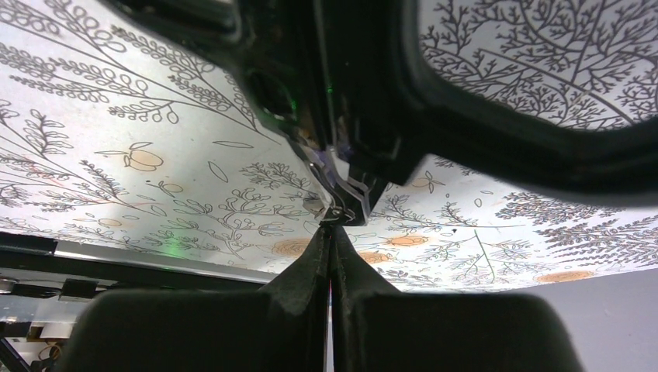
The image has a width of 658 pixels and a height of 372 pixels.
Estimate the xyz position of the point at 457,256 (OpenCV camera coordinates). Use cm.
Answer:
(7.8, 4.2, 21.0)

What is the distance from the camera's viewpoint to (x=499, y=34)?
0.209 ft

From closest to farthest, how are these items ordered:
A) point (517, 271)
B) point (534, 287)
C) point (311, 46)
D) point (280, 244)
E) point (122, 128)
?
point (311, 46)
point (122, 128)
point (280, 244)
point (517, 271)
point (534, 287)

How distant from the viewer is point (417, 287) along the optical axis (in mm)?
299

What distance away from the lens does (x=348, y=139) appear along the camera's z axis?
0.263 feet

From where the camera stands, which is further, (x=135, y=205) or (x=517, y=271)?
(x=517, y=271)

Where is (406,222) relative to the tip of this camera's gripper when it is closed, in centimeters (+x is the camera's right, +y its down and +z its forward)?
(3.5, -0.4, 0.4)

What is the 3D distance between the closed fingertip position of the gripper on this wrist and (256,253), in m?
0.070

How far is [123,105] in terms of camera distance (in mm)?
81

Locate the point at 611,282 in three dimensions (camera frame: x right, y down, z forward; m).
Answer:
(0.227, 0.075, 0.269)

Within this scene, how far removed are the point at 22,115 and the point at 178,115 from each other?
0.130ft

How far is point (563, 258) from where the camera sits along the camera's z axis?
0.703 feet

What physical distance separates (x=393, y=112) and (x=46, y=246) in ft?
0.690

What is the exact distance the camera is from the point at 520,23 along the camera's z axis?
62 mm

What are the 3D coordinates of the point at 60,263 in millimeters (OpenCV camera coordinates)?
(-164, 45, 199)

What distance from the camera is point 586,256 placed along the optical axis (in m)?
0.212

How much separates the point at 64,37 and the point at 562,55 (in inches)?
3.90

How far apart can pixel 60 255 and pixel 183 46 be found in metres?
0.200

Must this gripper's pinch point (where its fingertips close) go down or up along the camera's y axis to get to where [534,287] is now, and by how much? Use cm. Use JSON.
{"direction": "down", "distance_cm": 7.2}

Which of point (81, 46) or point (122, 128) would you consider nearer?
point (81, 46)

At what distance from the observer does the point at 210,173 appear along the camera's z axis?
0.368ft

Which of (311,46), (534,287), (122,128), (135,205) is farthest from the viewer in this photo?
(534,287)

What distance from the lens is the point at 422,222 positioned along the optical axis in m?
0.153

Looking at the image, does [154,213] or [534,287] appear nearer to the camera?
[154,213]

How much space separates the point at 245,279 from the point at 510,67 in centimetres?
23.6

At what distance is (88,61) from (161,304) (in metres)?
0.062

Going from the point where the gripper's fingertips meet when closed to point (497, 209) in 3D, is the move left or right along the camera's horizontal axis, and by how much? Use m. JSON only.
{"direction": "right", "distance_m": 0.071}
